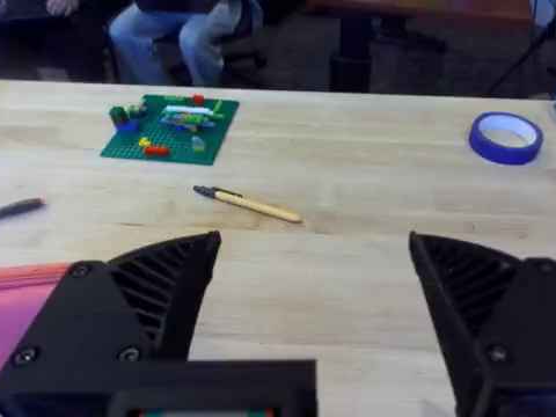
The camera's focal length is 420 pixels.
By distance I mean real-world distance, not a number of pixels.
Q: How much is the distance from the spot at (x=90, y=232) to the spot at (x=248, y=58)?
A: about 208.2 cm
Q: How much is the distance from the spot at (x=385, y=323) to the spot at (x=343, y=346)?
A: about 4.8 cm
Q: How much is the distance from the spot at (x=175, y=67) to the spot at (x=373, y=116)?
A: about 162.8 cm
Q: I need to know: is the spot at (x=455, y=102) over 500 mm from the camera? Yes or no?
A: yes
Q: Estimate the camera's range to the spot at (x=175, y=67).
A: about 205.8 cm
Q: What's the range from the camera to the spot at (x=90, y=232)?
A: about 51.2 cm
